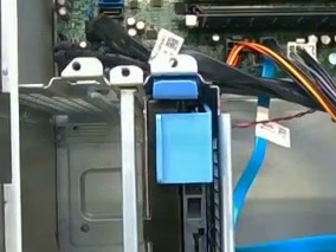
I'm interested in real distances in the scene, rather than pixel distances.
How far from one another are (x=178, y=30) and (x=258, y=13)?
0.187 feet

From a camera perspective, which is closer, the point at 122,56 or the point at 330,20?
the point at 122,56

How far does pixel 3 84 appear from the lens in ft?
0.545

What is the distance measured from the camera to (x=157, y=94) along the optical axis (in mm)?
173

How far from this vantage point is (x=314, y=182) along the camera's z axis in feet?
1.091

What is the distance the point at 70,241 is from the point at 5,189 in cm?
17.1

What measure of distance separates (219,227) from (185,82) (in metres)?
0.059

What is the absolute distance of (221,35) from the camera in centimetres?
31.5

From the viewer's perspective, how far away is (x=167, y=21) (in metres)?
0.318

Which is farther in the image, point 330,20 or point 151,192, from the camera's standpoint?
point 330,20

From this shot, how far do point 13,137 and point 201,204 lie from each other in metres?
0.073

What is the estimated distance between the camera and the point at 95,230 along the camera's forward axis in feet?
1.074

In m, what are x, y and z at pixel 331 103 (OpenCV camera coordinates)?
(0.092, -0.013, 0.260)

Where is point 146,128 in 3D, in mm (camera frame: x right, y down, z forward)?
(-8, 1, 183)

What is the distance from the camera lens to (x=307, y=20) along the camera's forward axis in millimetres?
300

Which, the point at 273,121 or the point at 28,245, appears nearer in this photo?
the point at 28,245

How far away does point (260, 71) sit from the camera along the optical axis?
0.288 metres

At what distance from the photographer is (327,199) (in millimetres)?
332

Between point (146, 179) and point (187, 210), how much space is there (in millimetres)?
20

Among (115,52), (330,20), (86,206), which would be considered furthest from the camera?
(86,206)

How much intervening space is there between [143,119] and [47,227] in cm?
14.4

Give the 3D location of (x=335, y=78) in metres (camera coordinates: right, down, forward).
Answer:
(0.116, -0.033, 0.319)

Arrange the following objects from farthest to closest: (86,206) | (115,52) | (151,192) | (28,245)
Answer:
1. (86,206)
2. (115,52)
3. (28,245)
4. (151,192)
